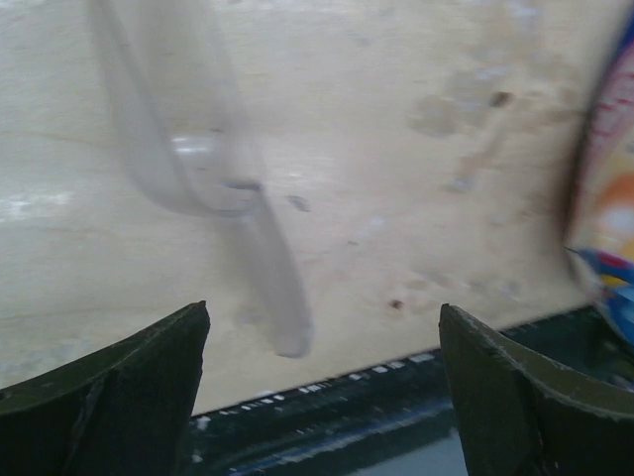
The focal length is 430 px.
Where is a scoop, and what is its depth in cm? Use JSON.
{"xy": [207, 170], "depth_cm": 21.1}
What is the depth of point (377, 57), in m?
0.22
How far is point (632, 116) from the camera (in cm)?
24.8
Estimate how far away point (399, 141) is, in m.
0.25
